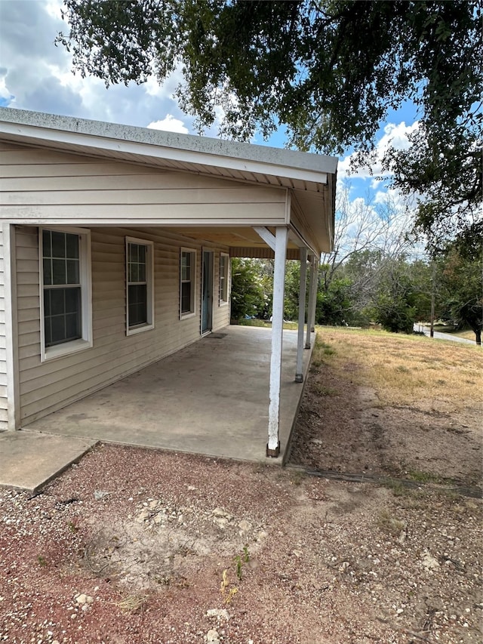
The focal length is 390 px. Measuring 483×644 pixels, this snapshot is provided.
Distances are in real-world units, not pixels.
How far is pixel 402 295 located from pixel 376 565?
858 inches

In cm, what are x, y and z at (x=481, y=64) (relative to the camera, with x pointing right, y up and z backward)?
(233, 250, -378)

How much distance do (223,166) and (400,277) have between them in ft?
72.6

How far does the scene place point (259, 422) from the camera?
4449mm

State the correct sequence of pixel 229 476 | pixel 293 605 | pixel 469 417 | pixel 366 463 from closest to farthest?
pixel 293 605 → pixel 229 476 → pixel 366 463 → pixel 469 417

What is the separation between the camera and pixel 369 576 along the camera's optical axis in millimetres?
2191

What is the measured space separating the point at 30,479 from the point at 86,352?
2163 millimetres

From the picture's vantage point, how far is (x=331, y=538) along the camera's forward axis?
8.27 feet

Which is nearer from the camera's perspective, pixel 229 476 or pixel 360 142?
pixel 229 476

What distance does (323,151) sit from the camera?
593 centimetres

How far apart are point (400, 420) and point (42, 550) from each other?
4.37m

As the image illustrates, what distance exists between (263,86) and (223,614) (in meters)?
5.79

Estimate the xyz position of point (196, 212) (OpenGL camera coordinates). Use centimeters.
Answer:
(-40, 97, -346)

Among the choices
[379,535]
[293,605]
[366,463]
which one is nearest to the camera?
[293,605]

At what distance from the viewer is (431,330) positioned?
81.4ft

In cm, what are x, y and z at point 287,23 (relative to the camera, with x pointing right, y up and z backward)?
(59, 382, -496)

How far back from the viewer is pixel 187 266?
28.7 feet

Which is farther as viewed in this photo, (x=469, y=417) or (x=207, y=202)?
(x=469, y=417)

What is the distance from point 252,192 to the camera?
10.9ft

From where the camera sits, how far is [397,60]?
491 centimetres

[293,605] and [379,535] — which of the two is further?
[379,535]

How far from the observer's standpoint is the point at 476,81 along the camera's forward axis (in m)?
3.44

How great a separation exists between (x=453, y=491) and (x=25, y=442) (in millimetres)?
3816
